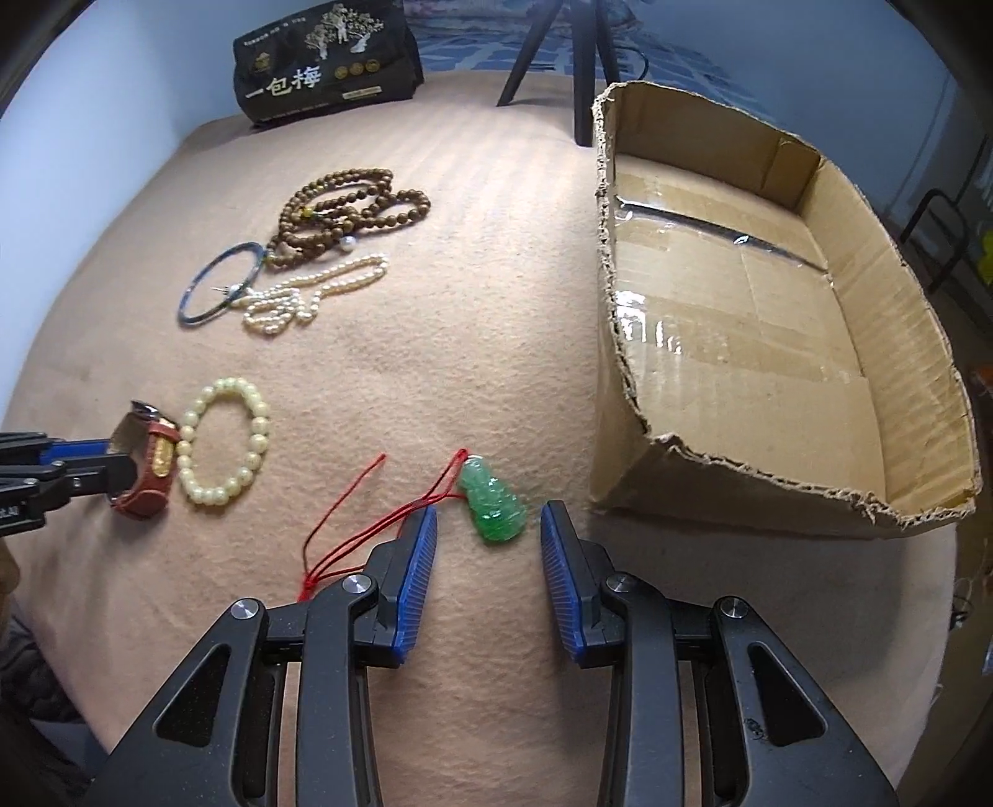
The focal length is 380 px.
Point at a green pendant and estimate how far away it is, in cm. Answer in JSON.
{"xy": [498, 511], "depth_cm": 12.1}
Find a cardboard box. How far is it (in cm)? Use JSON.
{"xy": [781, 382], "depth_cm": 13.0}
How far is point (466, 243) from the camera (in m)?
0.181
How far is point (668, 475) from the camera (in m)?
0.070
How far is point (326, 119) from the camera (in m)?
0.309
